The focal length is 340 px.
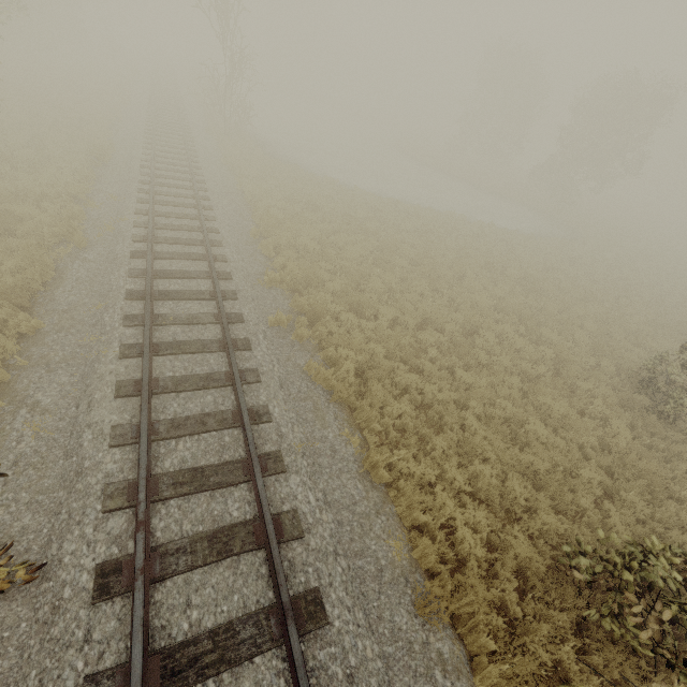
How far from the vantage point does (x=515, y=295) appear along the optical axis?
1498 centimetres

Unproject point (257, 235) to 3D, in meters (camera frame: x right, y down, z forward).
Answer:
(-3.15, -3.93, 12.52)

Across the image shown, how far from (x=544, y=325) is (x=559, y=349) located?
2.27 meters

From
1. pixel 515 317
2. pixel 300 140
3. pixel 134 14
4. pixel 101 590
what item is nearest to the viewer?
pixel 101 590

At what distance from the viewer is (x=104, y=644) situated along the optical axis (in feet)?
11.9

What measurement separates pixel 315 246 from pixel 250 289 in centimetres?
423

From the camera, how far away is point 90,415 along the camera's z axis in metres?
5.58

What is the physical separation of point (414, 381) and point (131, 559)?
20.7ft

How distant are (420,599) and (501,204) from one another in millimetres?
34594

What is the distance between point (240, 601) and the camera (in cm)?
418

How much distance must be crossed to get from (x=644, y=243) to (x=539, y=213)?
10.0m

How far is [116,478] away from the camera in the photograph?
16.1ft

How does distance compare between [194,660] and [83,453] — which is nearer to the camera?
[194,660]

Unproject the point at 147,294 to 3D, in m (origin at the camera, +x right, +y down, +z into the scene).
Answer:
(-4.48, -1.12, 7.86)

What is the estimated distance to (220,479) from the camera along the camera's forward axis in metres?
5.21

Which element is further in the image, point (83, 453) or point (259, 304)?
point (259, 304)

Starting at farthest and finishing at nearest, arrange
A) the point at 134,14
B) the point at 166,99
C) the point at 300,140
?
1. the point at 134,14
2. the point at 300,140
3. the point at 166,99

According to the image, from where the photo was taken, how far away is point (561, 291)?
1677cm

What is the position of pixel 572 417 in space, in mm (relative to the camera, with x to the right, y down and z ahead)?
(6005, 1927, 9000)

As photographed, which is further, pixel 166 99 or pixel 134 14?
pixel 134 14

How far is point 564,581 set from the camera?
5.43 metres
